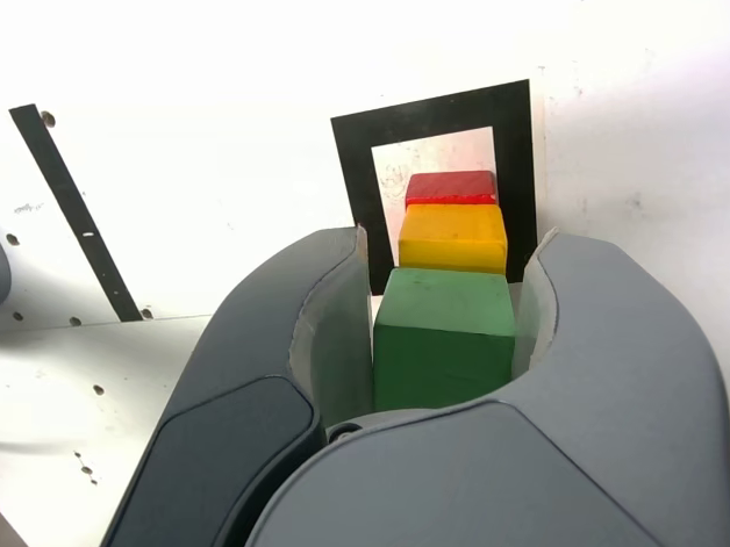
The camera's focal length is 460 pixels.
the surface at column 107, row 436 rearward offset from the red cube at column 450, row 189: 7 inches
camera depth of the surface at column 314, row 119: 9 inches
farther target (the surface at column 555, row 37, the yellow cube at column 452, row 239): the surface at column 555, row 37
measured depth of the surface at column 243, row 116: 10 inches
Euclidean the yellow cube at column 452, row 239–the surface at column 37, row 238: 11 inches
